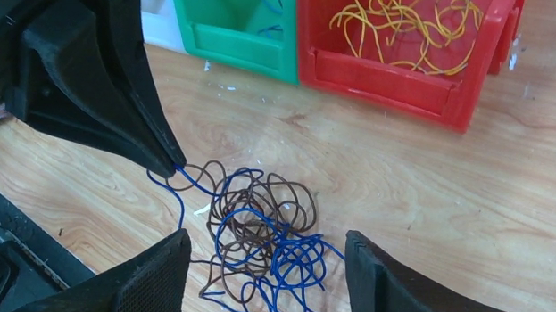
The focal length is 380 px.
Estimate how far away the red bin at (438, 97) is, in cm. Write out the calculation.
Physical span ≈ 13.1 cm
Edge pixels: (298, 55), (510, 55)
Span in the image = 510 - 298 = 212 px
Distance from the camera = focal length · physical span / span in the image = 380 · 13.1 / 212 = 23.5 cm
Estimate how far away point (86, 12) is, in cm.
12.3
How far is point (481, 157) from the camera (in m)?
0.24
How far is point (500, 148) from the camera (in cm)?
24.0
